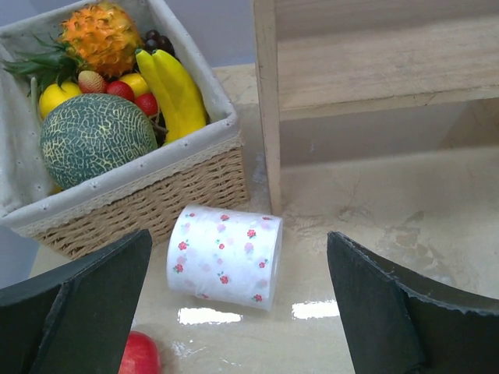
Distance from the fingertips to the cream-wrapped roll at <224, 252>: 7 inches.
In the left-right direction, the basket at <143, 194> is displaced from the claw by 5 inches to the left.
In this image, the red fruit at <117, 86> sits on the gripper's left.
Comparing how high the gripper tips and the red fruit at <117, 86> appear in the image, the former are lower.
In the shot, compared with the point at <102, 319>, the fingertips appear higher.
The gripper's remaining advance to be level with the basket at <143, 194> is 6 inches.
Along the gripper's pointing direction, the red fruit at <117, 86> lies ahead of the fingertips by 13 inches.
